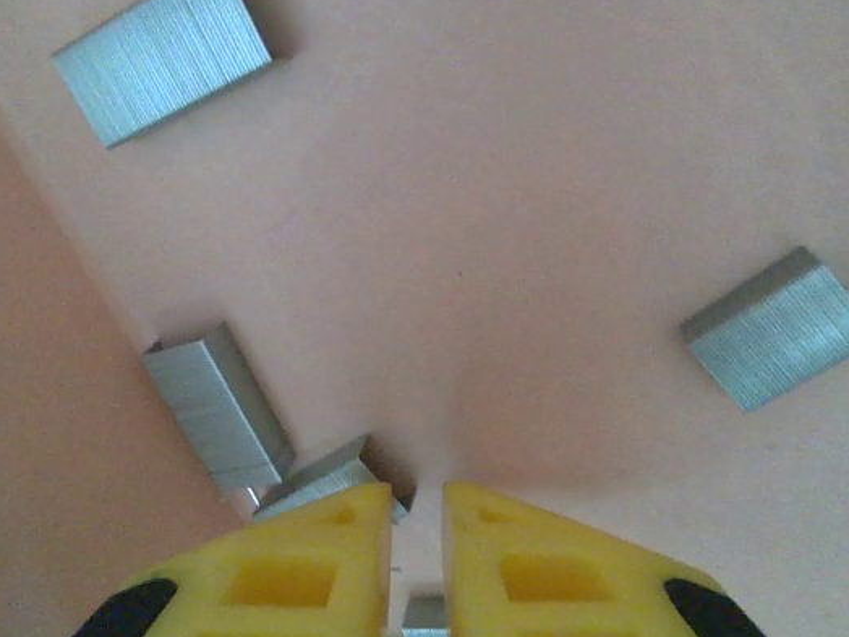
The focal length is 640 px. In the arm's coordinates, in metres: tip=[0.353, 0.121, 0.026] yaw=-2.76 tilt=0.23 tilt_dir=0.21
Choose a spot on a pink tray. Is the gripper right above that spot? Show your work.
Pink tray: pixel (588, 99)
Where the gripper would land: (428, 480)
Gap right in the picture ≈ 0.018 m
Gap up in the picture ≈ 0.058 m
Picture right, in the arm's axes = (cos(yaw), sin(yaw)) = (cos(-2.76), sin(-2.76)) = (-0.928, -0.372)
Picture up, in the arm's axes = (-sin(yaw), cos(yaw)) = (0.372, -0.928)
Move = gap right · picture right + gap up · picture up = 0.018 · (-0.928, -0.372) + 0.058 · (0.372, -0.928) = (0.005, -0.061) m
Goal = tip + move = (0.353, 0.121) + (0.005, -0.061) = (0.358, 0.060) m
Length of the move = √(0.005² + (-0.061)²) = 0.061 m
Lined up (within 0.02 m)? 0.061 ≥ 0.02, so no
